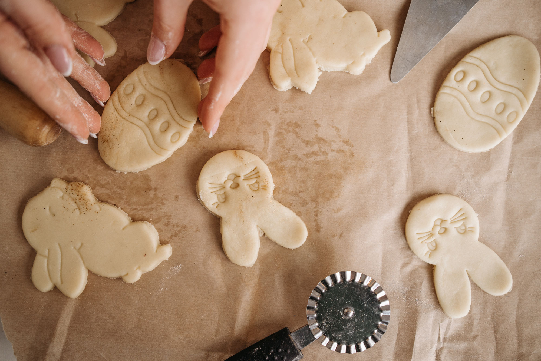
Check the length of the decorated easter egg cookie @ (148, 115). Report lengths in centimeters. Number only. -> 6.8
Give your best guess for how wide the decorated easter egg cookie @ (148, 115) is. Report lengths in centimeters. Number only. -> 4.8
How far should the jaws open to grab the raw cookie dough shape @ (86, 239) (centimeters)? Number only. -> 8.2
